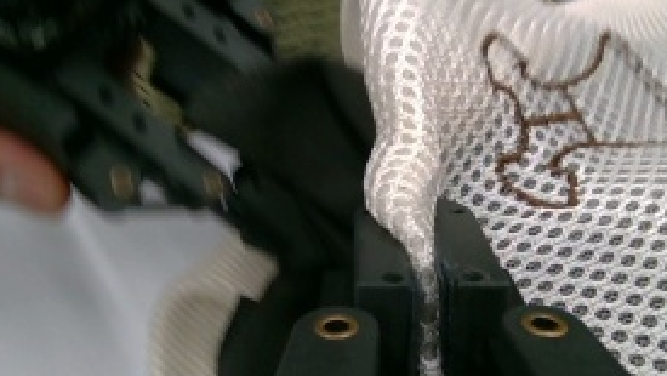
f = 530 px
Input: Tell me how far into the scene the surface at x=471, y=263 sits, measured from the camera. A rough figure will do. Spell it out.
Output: eight centimetres
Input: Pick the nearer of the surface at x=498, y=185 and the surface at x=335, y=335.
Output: the surface at x=335, y=335
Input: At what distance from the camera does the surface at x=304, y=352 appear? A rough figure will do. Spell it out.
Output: six centimetres
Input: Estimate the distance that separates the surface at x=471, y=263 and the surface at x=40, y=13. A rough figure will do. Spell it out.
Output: eleven centimetres
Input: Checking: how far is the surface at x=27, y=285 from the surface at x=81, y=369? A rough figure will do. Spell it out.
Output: five centimetres
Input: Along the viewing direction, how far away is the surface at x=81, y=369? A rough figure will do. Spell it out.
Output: twenty-three centimetres
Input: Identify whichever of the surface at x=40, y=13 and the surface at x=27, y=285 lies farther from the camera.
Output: the surface at x=27, y=285
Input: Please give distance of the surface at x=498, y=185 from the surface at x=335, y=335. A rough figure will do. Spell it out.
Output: eleven centimetres
